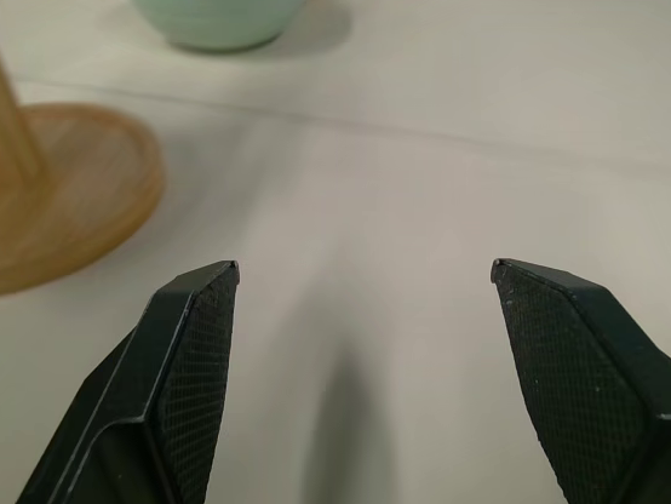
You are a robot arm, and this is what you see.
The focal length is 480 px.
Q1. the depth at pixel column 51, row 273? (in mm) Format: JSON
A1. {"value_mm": 184}

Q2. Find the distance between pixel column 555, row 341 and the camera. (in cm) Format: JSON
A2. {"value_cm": 7.7}

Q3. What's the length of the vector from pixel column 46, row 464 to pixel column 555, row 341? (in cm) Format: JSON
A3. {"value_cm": 7.3}

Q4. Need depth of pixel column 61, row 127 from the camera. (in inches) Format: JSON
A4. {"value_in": 9.7}

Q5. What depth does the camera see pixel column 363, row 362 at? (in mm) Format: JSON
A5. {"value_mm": 159}

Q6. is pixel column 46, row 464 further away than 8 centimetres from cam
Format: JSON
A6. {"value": false}

